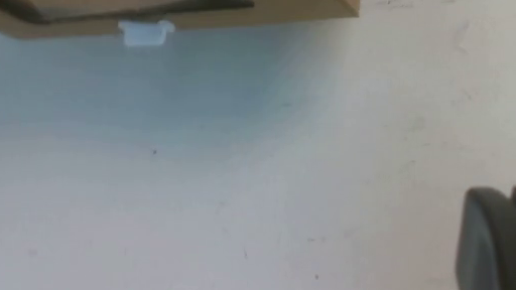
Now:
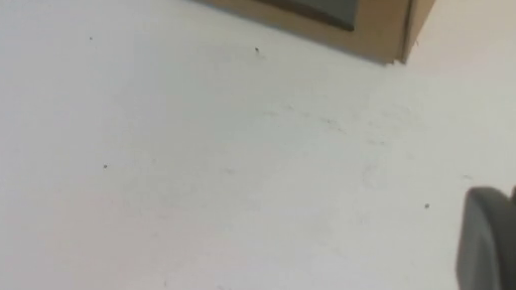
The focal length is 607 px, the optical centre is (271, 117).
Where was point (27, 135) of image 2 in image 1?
[74, 134]
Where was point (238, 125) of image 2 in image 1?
[284, 35]
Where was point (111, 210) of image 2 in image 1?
[168, 178]
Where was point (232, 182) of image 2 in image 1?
[292, 98]
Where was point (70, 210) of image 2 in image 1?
[127, 193]
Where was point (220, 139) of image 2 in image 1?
[267, 58]
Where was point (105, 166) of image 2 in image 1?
[153, 135]
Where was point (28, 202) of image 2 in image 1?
[85, 200]
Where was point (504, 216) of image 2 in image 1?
on the gripper
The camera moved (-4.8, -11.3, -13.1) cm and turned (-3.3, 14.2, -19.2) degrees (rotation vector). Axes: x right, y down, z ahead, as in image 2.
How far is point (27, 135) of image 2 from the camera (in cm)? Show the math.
Same point in image 1: (74, 134)
Lens distortion: small
Without the rotation = (74, 134) rotated by (3.3, -14.2, 19.2) degrees = (-96, -2)
Parallax in y = -2 - 135 = -137 px
Pixels from centre = -2 - 117 = -119 px
Depth = (focal length * move down - pixels from centre * move ahead) / parallax = (607 * (-11.3) - (-119) * (-13.1)) / (-137) = (-6859.1 - 1558.9) / (-137) = -8418 / (-137) = 61.4 cm
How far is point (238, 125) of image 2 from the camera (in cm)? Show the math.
Same point in image 1: (284, 35)
Lens distortion: small
Without the rotation = (284, 35) rotated by (3.3, -14.2, 19.2) degrees = (167, -19)
Parallax in y = -19 - 125 = -144 px
Pixels from centre = -19 - 117 = -136 px
Depth = (focal length * move down - pixels from centre * move ahead) / parallax = (607 * (-11.3) - (-136) * (-13.1)) / (-144) = (-6859.1 - 1781.6) / (-144) = -8640.7 / (-144) = 60.0 cm
